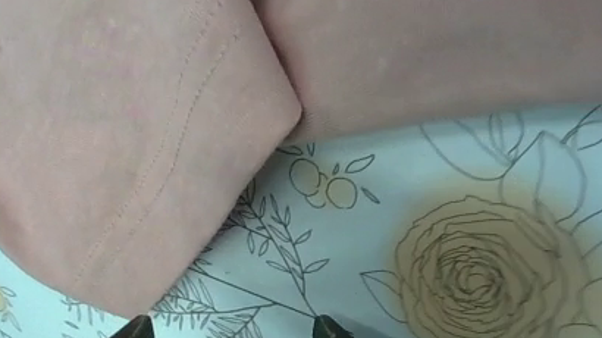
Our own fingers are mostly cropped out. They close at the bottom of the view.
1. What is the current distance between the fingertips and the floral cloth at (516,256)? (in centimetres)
around 6.9 centimetres
